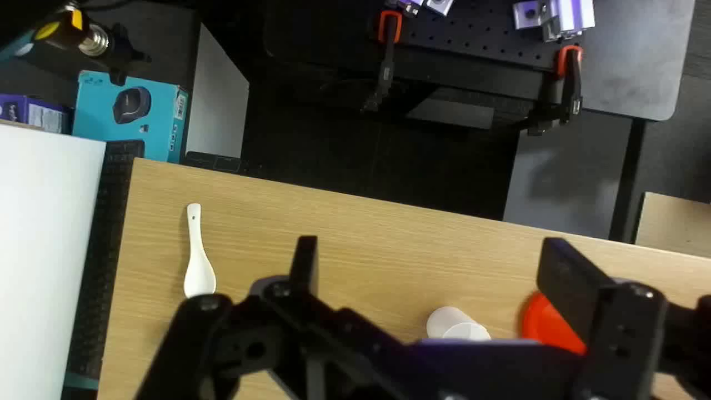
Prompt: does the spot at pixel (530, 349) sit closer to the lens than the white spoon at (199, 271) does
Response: yes

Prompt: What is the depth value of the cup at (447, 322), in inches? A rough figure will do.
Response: approx. 22 inches

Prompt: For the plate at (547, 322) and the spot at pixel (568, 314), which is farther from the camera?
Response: the plate at (547, 322)

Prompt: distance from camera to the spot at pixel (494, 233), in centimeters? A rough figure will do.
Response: approx. 62 centimeters

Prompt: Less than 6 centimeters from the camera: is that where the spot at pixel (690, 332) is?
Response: no

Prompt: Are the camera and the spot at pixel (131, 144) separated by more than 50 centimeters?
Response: yes

